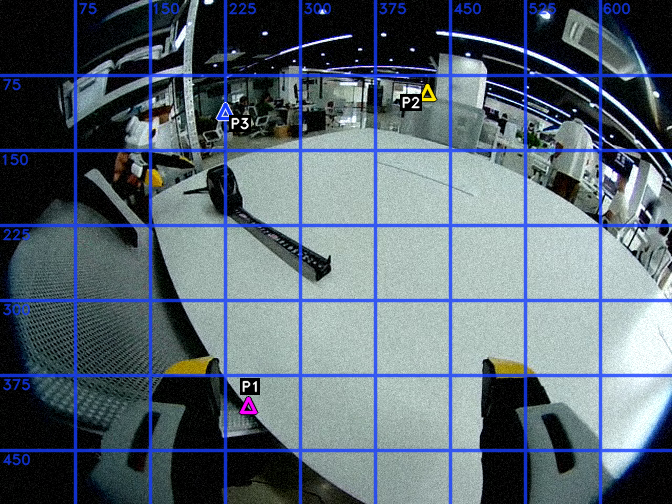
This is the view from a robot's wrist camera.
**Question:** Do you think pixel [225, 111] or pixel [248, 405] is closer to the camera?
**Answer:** Pixel [248, 405]

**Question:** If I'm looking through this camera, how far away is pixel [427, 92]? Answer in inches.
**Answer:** 161.7in

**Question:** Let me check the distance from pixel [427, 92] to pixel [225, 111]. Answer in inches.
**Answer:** 197.7in

